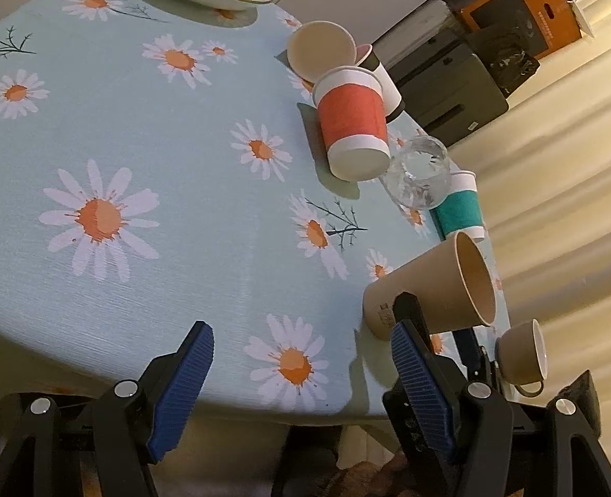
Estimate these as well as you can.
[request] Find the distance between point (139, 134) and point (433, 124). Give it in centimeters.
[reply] 132.0 cm
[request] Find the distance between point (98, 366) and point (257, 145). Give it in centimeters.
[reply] 18.5 cm
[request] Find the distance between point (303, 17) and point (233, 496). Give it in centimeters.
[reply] 180.9 cm
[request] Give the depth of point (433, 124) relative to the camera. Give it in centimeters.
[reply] 122.1 cm
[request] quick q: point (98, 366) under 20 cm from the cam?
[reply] Yes
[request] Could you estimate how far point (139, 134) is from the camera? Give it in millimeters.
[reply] 167 mm
